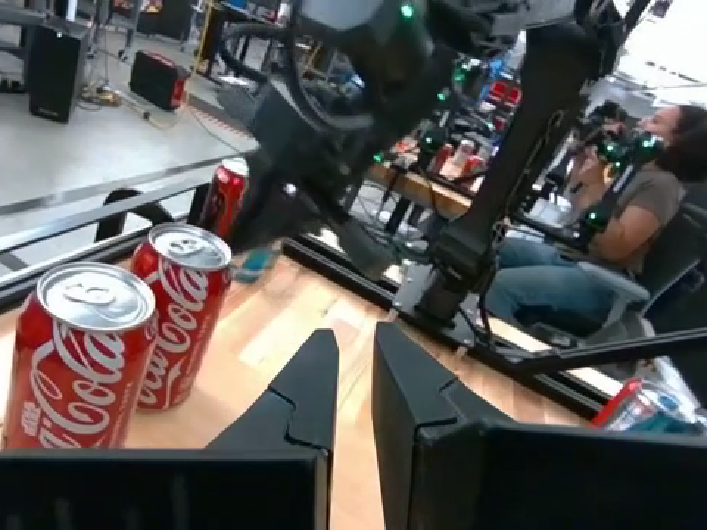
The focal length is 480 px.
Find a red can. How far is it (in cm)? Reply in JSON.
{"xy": [86, 331], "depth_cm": 21.0}
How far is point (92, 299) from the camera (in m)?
0.222
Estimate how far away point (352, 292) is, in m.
0.731
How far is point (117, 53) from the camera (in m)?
5.292
